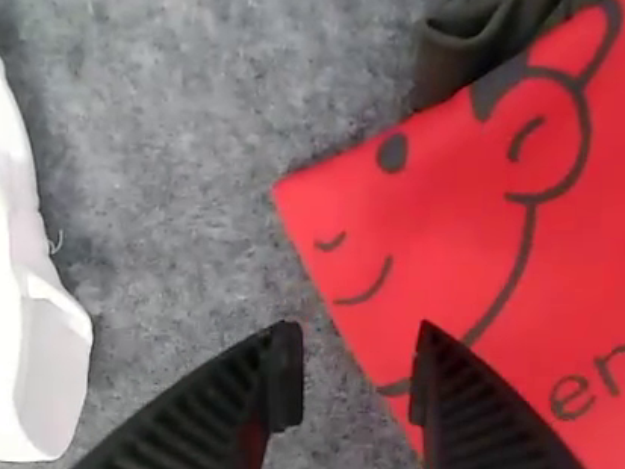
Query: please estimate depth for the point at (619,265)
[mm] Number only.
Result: 145
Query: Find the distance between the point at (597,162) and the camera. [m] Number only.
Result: 0.137
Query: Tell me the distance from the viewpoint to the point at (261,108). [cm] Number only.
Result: 16.7
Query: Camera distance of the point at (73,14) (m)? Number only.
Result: 0.162
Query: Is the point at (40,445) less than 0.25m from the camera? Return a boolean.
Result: true
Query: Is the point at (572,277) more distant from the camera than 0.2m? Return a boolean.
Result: false
